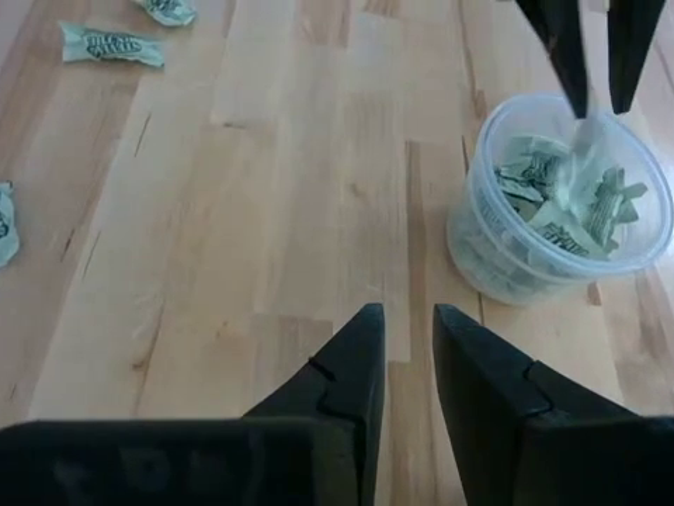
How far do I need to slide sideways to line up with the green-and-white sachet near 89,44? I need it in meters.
Estimate: 0.192 meters to the left.
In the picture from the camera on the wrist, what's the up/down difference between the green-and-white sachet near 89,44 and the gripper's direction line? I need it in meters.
It's 0.076 meters up.
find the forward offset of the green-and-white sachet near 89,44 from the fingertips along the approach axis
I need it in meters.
0.216 meters forward.
